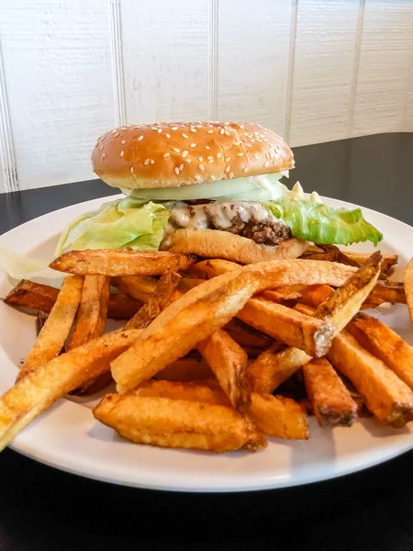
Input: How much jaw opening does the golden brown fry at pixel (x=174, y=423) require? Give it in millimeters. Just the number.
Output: 18
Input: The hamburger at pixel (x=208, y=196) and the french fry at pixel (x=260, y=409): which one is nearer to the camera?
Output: french fry
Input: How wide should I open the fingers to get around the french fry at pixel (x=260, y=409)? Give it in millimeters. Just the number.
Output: 12
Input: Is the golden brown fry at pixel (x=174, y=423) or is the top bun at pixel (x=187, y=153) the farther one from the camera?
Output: top bun
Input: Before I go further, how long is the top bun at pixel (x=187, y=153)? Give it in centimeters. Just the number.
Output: 10.9
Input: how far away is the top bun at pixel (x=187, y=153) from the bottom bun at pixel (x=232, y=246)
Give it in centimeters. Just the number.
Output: 5.6
